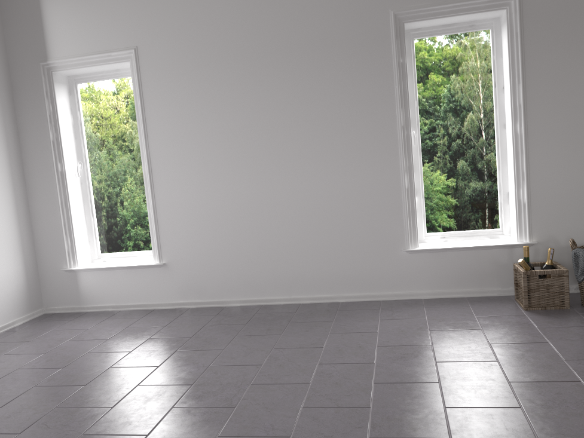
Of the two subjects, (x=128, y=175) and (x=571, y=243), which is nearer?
(x=571, y=243)

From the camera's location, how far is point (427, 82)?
4008 mm

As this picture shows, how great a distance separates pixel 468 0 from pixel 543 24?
0.52 m

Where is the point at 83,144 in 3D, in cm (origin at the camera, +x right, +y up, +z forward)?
(-180, 64, 458)

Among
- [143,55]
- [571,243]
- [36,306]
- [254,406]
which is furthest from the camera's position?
[36,306]

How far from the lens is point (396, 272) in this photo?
3.94 metres

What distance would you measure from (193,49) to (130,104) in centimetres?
82

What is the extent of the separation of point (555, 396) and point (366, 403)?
787 millimetres

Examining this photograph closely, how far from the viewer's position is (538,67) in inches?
142

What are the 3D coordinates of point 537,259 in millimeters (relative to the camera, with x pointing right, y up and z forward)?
(1737, -288, 3743)

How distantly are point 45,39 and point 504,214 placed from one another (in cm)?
385

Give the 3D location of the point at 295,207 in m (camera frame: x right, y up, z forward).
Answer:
(0.03, 0.09, 4.03)

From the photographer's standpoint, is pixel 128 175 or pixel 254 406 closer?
pixel 254 406

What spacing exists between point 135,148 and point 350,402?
3043 mm

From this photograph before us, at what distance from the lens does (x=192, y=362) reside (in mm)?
3014

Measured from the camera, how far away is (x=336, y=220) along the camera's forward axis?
3982mm

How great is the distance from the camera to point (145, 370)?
296cm

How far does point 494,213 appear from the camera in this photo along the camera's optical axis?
13.2ft

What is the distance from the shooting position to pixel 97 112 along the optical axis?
454 centimetres

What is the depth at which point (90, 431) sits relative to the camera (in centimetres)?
228

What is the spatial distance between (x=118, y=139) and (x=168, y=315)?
5.20ft

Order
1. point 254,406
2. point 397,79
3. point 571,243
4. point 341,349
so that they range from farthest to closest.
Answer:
point 397,79
point 571,243
point 341,349
point 254,406

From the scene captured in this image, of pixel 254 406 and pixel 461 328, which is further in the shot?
pixel 461 328
